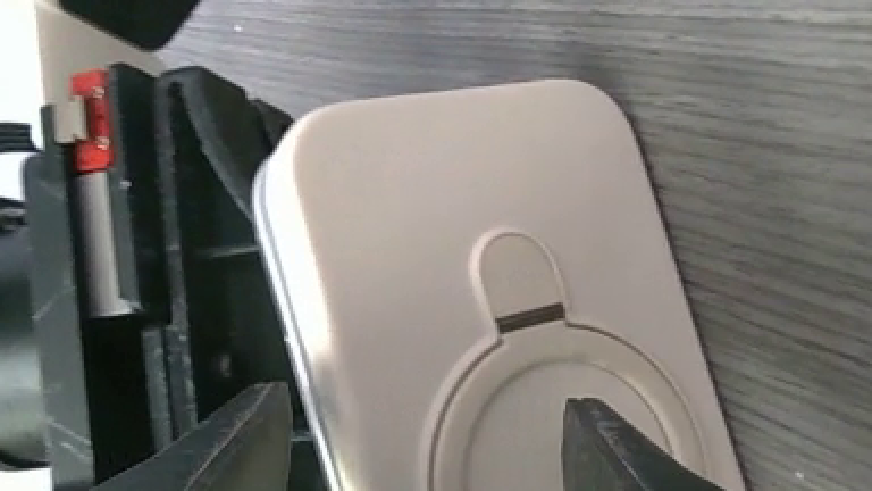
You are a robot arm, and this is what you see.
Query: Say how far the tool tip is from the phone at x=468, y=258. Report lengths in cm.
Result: Estimated at 2.7cm.
